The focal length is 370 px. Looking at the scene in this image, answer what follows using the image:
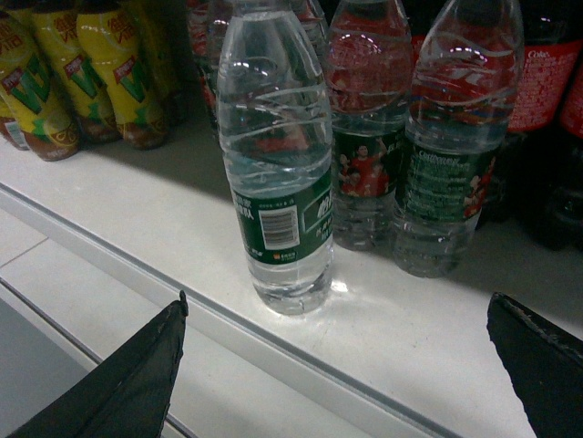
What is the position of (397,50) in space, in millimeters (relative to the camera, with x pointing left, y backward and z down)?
(-61, -224, -109)

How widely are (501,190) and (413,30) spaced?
0.154 meters

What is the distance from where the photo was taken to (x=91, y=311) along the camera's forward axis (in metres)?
0.617

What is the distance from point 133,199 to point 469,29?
365 mm

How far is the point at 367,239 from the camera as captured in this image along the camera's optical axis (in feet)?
1.024

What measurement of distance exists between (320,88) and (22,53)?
42.5 centimetres

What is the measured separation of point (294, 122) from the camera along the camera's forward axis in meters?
0.181

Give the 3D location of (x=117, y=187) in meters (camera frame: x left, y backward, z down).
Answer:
(0.219, -0.436, -0.047)

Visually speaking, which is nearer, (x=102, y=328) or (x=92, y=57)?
(x=92, y=57)

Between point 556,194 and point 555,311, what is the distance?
0.090 metres

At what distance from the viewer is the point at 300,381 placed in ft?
0.856

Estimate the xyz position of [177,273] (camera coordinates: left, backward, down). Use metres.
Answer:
(0.108, -0.319, 0.041)

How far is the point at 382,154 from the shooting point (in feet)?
0.848

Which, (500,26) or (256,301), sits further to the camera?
(256,301)

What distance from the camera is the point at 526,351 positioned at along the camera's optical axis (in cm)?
8.4

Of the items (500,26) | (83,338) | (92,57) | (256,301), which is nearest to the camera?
(500,26)

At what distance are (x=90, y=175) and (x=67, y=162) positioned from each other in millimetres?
60

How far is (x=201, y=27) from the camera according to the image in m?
0.382

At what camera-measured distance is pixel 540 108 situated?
0.834ft

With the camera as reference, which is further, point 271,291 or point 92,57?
point 92,57

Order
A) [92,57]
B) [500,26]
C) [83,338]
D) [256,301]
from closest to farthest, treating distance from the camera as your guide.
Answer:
[500,26] → [256,301] → [92,57] → [83,338]

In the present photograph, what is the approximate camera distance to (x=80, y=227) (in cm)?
38.2

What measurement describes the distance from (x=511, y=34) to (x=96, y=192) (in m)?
0.433
